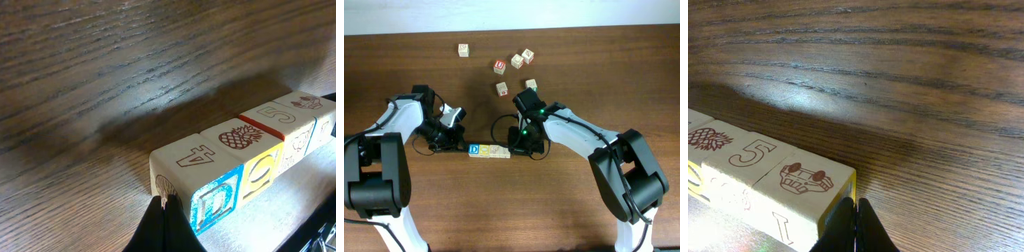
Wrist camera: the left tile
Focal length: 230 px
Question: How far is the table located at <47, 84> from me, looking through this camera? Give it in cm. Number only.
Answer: 6.8

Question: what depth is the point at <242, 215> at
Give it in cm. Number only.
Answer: 20.3

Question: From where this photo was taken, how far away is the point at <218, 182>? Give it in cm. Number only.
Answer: 9.0

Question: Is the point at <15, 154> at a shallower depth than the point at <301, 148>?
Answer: Yep.

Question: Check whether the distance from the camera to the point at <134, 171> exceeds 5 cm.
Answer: Yep.

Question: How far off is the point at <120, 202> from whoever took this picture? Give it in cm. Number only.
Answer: 10.7

